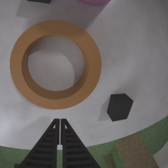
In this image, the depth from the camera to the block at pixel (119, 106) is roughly 138 millimetres.
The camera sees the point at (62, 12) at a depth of 99 millimetres.
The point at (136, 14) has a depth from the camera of 119 millimetres.
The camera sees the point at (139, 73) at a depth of 158 millimetres.
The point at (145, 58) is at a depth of 150 millimetres.
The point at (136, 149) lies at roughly 1214 millimetres from the camera.
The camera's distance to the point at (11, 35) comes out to 92 millimetres.
